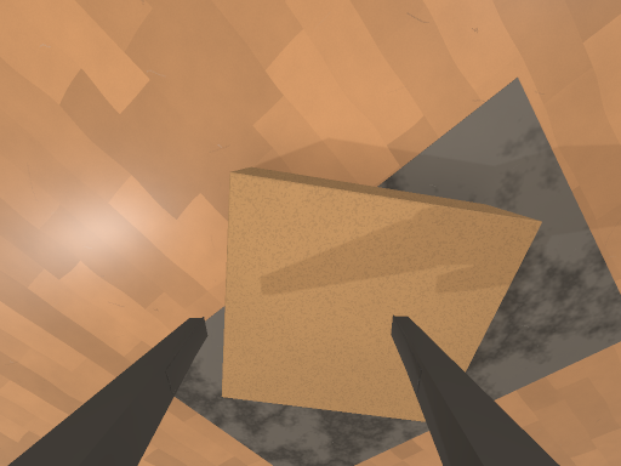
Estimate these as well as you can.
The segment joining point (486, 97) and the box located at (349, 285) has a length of 15cm.
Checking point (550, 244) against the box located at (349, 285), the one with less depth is the box located at (349, 285).
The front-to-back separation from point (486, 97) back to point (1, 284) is 5cm.
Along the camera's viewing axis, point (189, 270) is 19cm out.
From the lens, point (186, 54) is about 14cm away.
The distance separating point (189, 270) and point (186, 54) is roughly 15cm.
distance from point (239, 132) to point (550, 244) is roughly 24cm
